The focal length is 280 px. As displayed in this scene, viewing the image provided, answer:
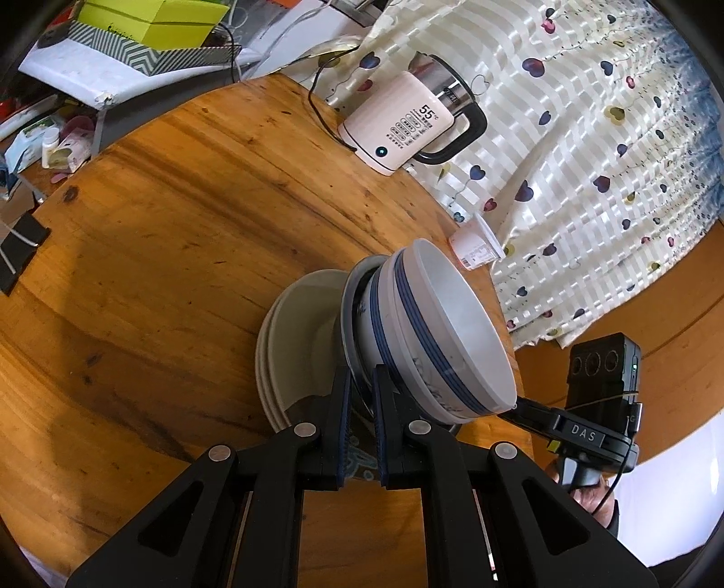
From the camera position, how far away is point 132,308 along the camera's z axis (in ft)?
0.380

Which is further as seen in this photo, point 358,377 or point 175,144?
point 175,144

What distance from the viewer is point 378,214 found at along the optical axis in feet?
1.245

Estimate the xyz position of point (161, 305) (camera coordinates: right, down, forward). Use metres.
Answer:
(-0.114, 0.002, 0.130)

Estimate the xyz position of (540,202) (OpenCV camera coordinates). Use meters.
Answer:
(0.498, -0.278, 0.614)

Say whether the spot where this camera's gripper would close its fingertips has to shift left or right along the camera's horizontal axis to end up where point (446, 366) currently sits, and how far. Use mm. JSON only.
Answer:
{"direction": "right", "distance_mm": 37}

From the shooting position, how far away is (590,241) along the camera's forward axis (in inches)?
30.38

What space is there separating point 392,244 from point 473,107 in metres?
0.345

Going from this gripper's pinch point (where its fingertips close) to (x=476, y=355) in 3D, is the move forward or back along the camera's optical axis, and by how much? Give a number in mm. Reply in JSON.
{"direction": "forward", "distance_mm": 44}

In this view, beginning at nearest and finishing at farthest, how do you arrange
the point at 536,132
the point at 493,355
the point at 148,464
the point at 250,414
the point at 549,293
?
the point at 148,464, the point at 250,414, the point at 493,355, the point at 536,132, the point at 549,293

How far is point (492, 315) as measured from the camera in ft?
1.906

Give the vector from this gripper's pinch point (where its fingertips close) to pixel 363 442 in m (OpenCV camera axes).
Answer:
(0.002, 0.049, 0.022)

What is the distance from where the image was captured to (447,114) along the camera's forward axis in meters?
0.384

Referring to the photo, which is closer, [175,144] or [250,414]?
[250,414]

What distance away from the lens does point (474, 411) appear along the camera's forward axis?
0.120 meters

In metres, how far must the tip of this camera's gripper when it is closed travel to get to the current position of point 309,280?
0.075

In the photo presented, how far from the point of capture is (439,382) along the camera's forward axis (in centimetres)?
11.6

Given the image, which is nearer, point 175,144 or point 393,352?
point 393,352

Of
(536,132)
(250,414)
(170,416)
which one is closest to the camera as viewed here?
(170,416)

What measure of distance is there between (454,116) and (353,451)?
0.538m

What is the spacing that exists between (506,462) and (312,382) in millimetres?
111

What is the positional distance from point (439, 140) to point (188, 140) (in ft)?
1.781

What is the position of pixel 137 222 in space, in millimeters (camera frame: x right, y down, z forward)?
(-146, -53, 133)

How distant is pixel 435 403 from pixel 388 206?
0.358 m

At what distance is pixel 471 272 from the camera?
604 mm

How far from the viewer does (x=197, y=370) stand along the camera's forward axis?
0.132 meters

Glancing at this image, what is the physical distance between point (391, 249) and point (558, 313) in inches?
39.21
